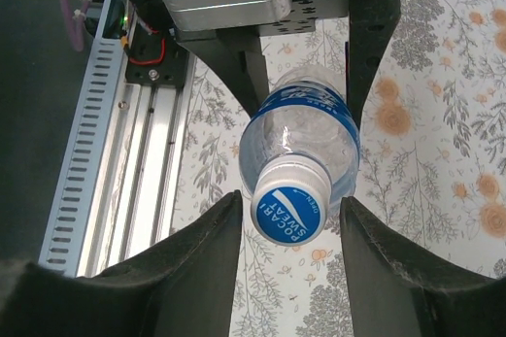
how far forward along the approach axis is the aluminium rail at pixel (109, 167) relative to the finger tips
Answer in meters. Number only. 0.185
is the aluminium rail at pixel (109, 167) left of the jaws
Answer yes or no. yes
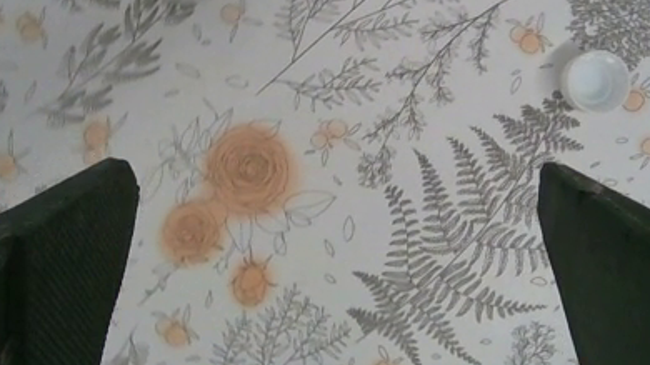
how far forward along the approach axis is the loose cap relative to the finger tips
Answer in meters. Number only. 0.129
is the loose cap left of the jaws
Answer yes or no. no
